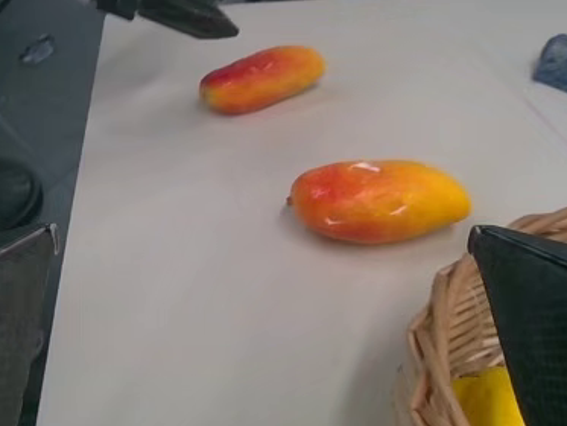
depth from camera for the mango at (368, 203)
Answer in mm. Roughly is fine. -> About 357 mm
40 mm wide hole, the mango at (368, 203) pass or not -> Nope
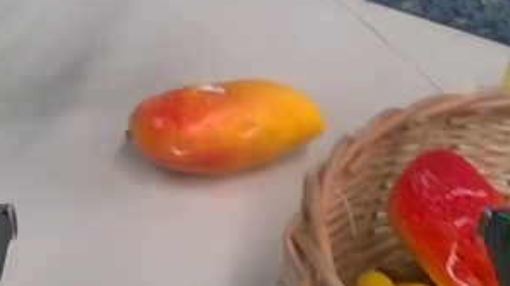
depth from camera for the mango at (216, 129)
Answer in mm. Roughly is fine. -> About 363 mm
